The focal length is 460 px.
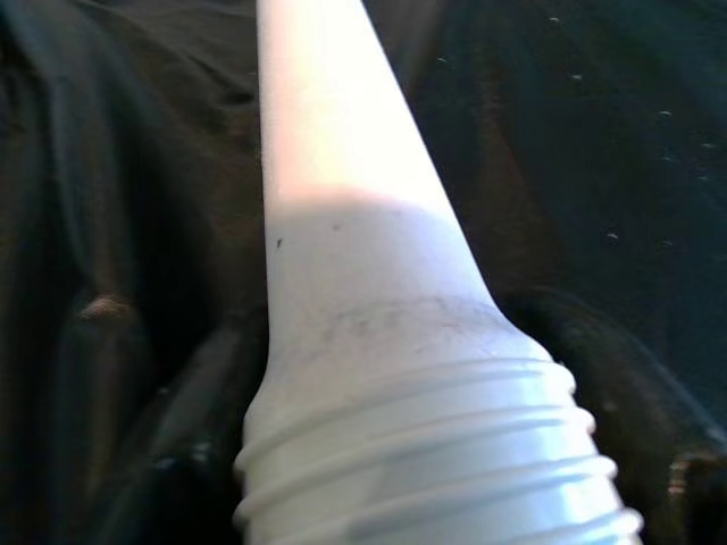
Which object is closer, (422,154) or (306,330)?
(306,330)

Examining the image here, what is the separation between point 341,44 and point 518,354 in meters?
0.091

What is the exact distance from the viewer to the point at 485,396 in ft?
0.185

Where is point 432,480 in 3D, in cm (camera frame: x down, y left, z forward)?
(2.4, -0.8, 5.2)

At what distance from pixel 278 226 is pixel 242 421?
0.121 ft

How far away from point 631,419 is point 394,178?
5.3 cm

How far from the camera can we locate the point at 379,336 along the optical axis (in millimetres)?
61

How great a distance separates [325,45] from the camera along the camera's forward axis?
115mm

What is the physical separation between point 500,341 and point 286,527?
36 mm

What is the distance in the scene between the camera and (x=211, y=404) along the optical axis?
63mm

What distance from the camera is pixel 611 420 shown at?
0.062 metres

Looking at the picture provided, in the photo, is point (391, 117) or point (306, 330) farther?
point (391, 117)

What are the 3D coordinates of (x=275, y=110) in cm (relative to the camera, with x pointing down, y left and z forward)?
(-3.7, 2.1, 10.7)

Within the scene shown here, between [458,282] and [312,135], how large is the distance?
45 millimetres

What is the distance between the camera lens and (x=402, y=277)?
6.9 centimetres

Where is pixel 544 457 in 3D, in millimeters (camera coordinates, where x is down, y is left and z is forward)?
(23, -22, 55)

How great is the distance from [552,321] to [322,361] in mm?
39

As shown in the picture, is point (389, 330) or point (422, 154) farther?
point (422, 154)

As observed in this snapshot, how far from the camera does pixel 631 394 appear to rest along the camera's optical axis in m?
0.062

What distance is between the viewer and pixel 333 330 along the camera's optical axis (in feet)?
0.211

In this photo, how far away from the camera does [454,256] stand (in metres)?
0.078
